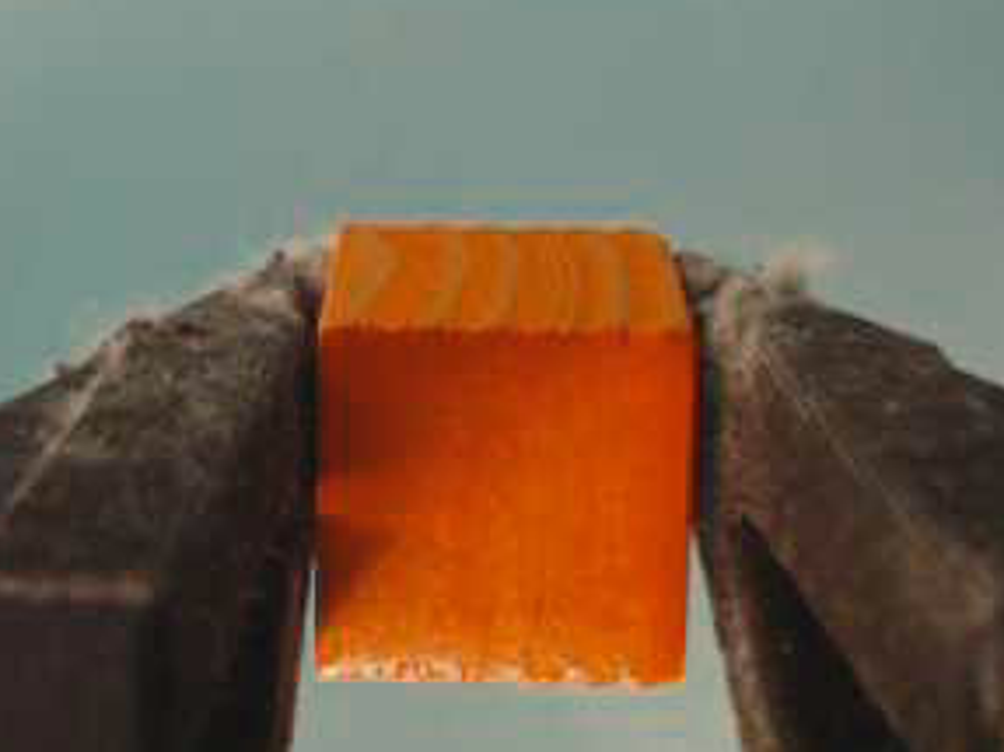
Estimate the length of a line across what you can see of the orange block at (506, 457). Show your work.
Physical size ≈ 2.8 cm
Edge pixels: (502, 681), (512, 229)
Size in pixels = √((512 − 502)² + (681 − 229)²) = 452 px
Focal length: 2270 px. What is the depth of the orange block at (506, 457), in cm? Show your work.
Distance from the camera = focal length × physical size ÷ size in pixels = 2270 × 2.8 ÷ 452 = 14.1 cm
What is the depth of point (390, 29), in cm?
46.6
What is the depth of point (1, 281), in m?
0.497
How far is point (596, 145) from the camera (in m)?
0.465
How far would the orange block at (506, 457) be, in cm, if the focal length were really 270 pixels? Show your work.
Distance from the camera = focal length × physical size ÷ size in pixels = 270 × 2.8 ÷ 452 = 1.7 cm
